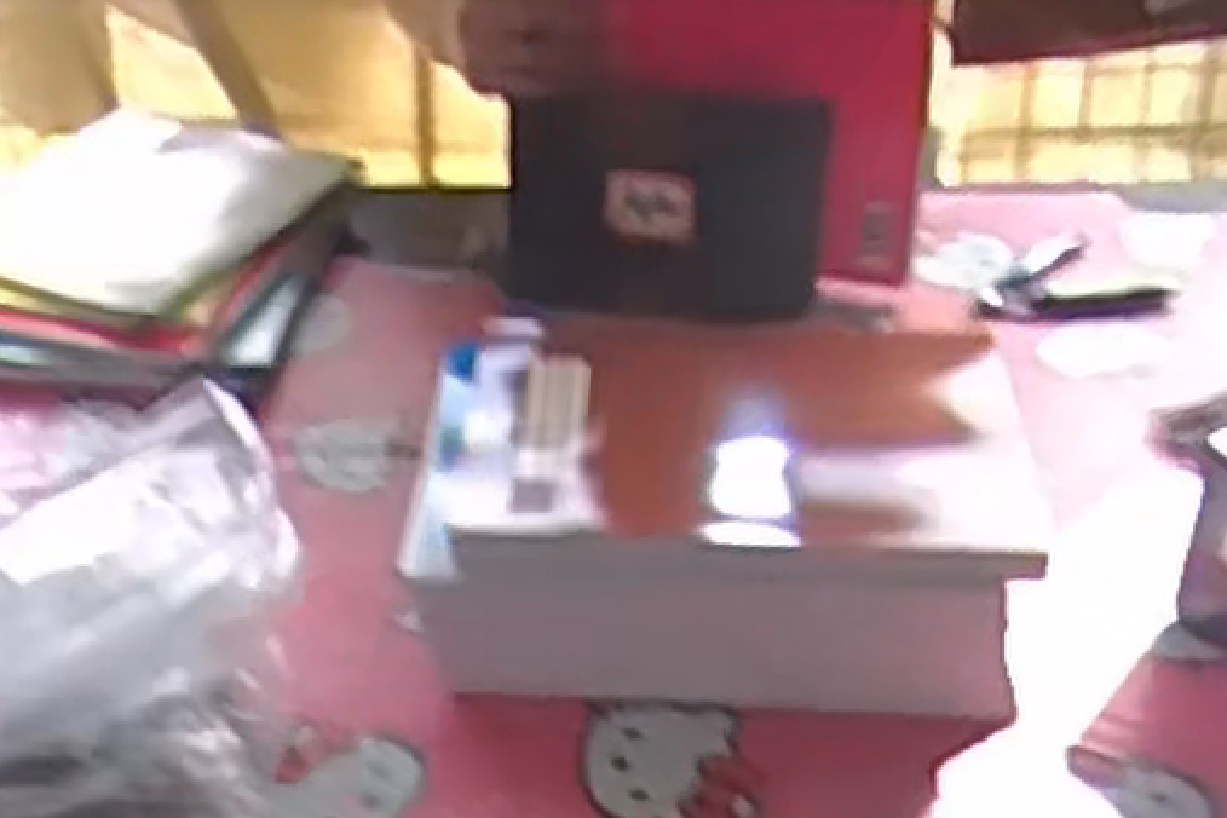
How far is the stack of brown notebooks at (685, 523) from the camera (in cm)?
84.4
